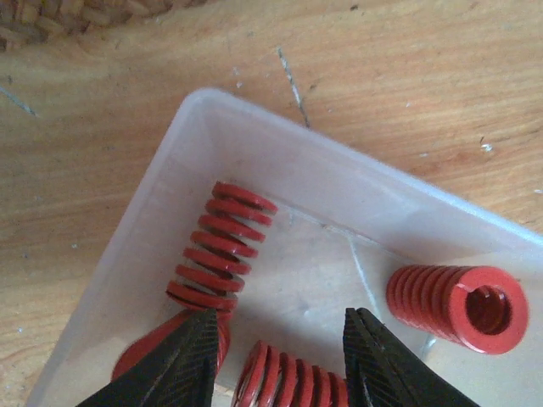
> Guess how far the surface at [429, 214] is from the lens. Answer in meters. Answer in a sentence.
Measured from the camera, the surface at [429, 214] is 0.109 meters away.
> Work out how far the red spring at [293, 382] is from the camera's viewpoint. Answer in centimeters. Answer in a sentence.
The red spring at [293, 382] is at a depth of 12.6 centimeters.
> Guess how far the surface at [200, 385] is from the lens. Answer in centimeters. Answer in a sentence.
The surface at [200, 385] is at a depth of 8.1 centimeters.
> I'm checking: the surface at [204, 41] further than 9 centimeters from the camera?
Yes.
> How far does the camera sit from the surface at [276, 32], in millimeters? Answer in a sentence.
From the viewpoint of this photo, the surface at [276, 32] is 179 millimeters away.
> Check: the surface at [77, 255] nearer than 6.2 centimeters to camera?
No.
